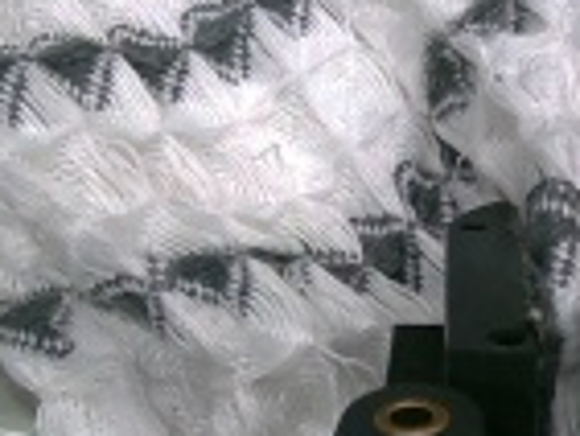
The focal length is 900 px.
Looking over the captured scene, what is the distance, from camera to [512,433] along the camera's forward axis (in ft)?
0.244

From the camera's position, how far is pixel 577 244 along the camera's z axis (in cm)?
9.3

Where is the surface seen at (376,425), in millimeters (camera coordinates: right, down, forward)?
(7, 16, 69)

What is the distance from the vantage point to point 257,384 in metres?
0.107

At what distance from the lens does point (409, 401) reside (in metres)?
0.072

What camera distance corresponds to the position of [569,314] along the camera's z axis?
8.9cm

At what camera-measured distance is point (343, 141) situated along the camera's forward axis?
0.125m

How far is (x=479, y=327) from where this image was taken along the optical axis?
0.255ft

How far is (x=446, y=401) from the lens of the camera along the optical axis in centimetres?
7.1

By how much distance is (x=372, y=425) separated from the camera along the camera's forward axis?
6.9 centimetres
